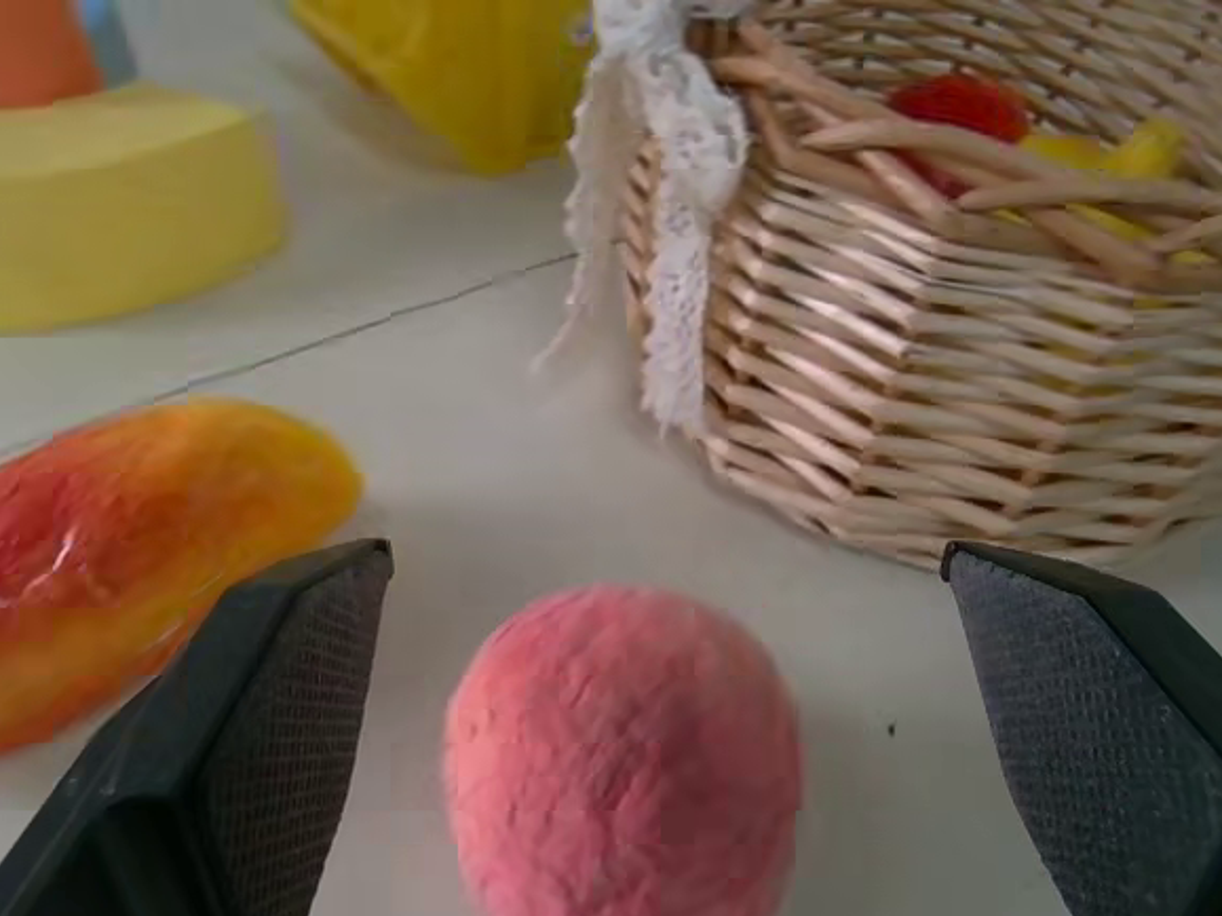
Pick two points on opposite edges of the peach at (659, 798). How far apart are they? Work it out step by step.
True span: about 5.3 cm
Edge pixels: (446, 798), (800, 798)
Span in the image = 800 - 446 = 354 px
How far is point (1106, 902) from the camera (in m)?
0.071
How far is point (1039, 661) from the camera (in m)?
0.083
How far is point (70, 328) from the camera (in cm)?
27.4
